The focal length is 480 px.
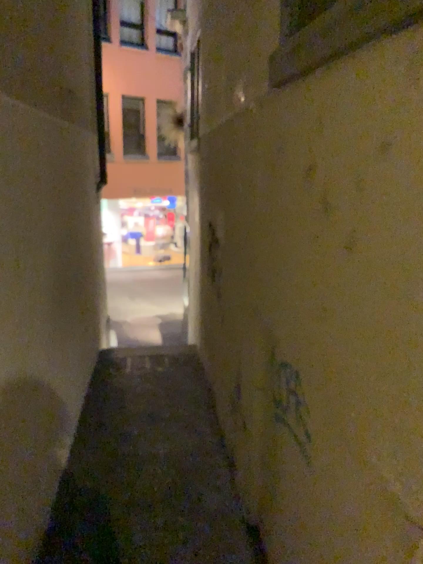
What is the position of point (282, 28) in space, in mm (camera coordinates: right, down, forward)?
(289, -1001, 1925)

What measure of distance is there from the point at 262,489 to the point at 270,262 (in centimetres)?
141

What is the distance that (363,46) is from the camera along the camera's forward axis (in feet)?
4.10

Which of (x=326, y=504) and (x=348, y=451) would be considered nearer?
(x=348, y=451)

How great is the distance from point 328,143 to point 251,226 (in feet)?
3.71

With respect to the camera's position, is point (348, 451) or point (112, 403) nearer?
point (348, 451)

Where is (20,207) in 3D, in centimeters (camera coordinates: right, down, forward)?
(-106, -38, 264)

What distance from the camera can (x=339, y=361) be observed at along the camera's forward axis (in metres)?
1.49

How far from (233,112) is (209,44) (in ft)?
3.91

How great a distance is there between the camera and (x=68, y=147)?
4.23 metres

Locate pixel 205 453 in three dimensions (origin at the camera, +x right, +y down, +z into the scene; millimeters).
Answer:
(-46, 1435, 3830)

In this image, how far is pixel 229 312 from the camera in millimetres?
3445

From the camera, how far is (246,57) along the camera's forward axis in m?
2.57

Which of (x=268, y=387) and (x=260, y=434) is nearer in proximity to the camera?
(x=268, y=387)

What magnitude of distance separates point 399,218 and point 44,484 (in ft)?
9.43

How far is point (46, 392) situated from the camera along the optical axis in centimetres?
317

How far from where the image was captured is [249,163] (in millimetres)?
2633

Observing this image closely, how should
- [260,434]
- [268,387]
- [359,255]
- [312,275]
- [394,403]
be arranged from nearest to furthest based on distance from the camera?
[394,403], [359,255], [312,275], [268,387], [260,434]

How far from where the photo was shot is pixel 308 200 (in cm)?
174

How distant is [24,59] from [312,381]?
8.28 ft

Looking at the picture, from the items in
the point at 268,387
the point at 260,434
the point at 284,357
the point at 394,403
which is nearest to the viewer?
the point at 394,403

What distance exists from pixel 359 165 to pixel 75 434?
3.61m

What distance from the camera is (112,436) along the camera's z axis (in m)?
4.11
